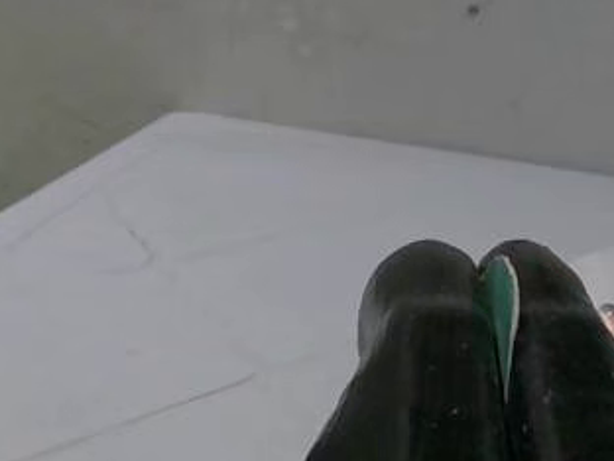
Operator: Of the spot at (x=89, y=223) and the spot at (x=130, y=132), which has the smaller depth?
Robot: the spot at (x=89, y=223)
Operator: What is the depth value of the spot at (x=508, y=253)? Give it in centimetres. Roughly is fine.
Robot: roughly 9 cm
Operator: What's the range from the camera to the spot at (x=542, y=373)? Give it in centimetres. Roughly is fine.
Robot: roughly 7 cm
Operator: distance camera the spot at (x=8, y=434)
Give it in centimetres. Roughly is fine.
Robot: roughly 26 cm
Operator: What is the true 3D distance from the spot at (x=73, y=192) to the spot at (x=542, y=373)? Give it in centimetres. Roughly is fine.
Robot: roughly 44 cm
Operator: depth of the spot at (x=485, y=434)
Give it in centimetres. Roughly is fine.
Robot: roughly 6 cm
Operator: Is distance camera to the spot at (x=73, y=192) smaller than 20 cm? True or false?
Robot: false
